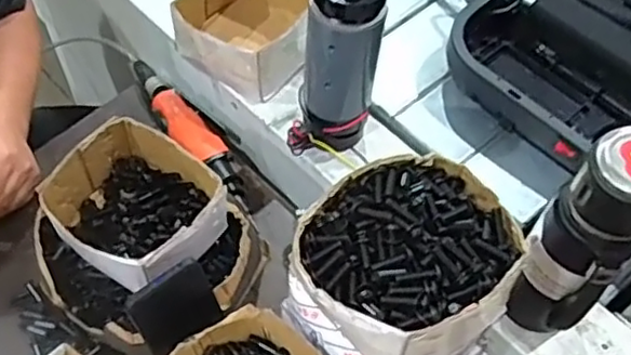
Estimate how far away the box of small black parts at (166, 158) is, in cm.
70.1
